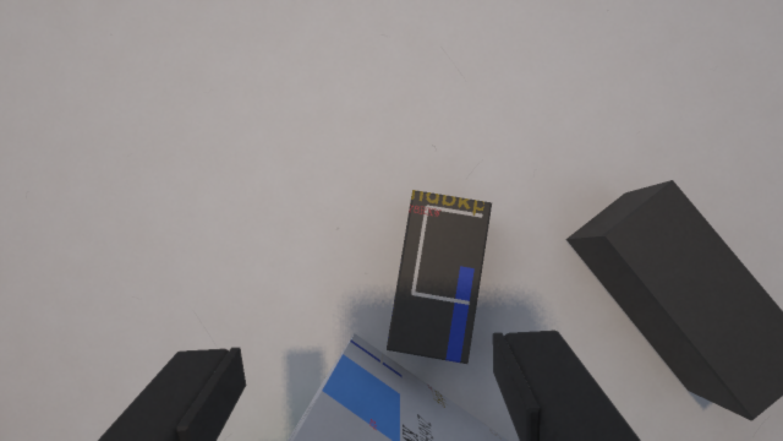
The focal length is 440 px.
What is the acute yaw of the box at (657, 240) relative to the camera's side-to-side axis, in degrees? 52°
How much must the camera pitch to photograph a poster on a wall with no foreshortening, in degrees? 86°
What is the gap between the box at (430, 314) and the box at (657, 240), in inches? 1.5 inches
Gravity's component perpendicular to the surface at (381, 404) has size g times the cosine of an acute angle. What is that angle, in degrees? 90°
